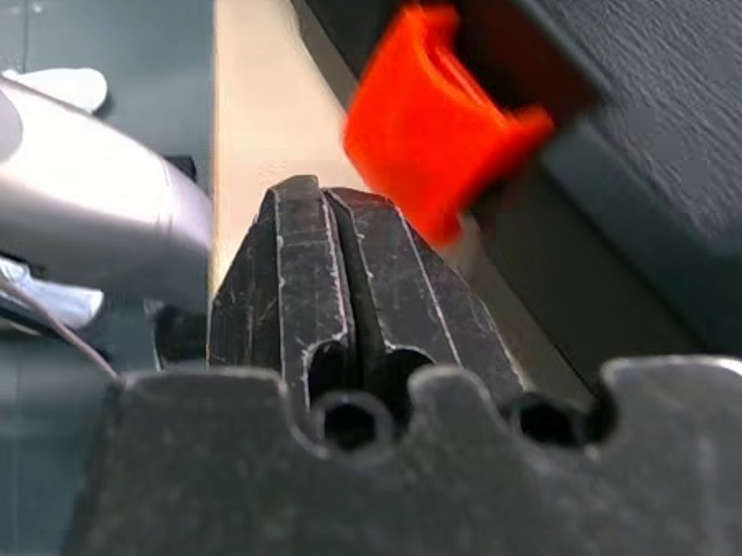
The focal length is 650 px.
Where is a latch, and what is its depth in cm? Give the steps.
Location: (429, 122)
Edges: (372, 60), (497, 179)
Apparent span = √((497 − 372)² + (179 − 60)²) = 173 px
Actual span ≈ 3.0 cm
Depth = focal length × actual span / apparent span = 650 × 3.0 / 173 = 11.3 cm
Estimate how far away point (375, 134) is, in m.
0.120
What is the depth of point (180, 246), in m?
0.404
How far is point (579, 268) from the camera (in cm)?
9.5
